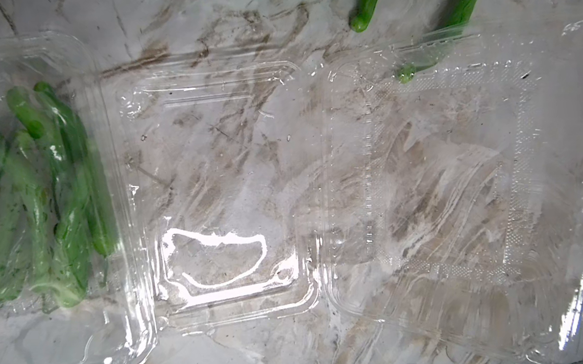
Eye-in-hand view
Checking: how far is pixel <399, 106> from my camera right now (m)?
0.283 m or so.
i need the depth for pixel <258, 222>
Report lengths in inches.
10.2 in.
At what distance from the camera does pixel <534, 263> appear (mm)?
That's 360 mm.
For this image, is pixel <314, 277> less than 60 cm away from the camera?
Yep.
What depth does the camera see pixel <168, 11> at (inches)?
Maybe 8.3 in.
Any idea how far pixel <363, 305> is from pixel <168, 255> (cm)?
Roughly 16.9 cm.
